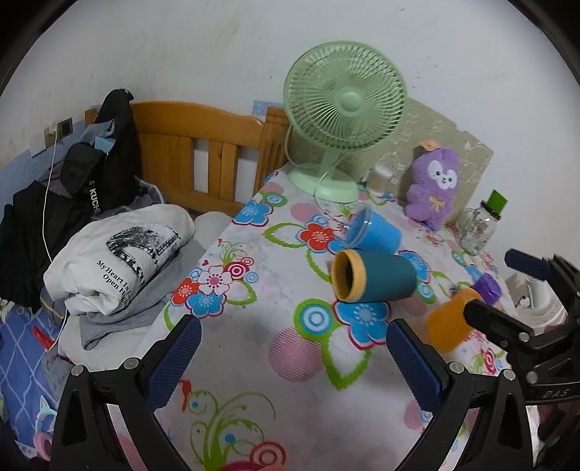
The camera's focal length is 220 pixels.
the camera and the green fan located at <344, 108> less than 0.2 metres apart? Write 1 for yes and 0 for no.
0

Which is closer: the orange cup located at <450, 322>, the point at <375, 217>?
The orange cup located at <450, 322> is nearer.

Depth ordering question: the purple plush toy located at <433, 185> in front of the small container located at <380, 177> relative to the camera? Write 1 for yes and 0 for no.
1

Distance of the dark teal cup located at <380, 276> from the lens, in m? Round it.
Somewhere near 0.25 metres.

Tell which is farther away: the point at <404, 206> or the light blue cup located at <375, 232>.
The point at <404, 206> is further.

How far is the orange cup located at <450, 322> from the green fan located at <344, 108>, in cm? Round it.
Estimated: 35 centimetres.

